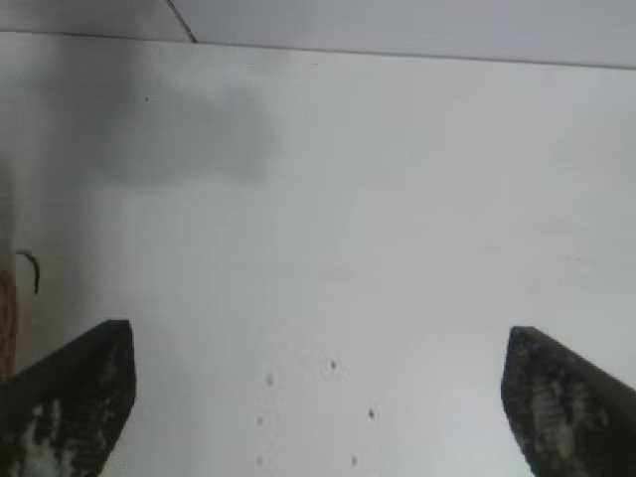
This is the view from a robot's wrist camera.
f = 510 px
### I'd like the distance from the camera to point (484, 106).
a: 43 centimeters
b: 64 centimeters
a

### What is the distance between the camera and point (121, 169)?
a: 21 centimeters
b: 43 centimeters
b

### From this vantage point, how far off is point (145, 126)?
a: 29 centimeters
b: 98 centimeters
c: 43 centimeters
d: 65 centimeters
c

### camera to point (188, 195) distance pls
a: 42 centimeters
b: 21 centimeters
a

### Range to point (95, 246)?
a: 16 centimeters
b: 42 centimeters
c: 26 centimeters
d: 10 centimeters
b

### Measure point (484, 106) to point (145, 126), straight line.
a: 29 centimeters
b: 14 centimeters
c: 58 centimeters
a

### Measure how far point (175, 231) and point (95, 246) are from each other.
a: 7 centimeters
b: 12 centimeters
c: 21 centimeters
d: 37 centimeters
a

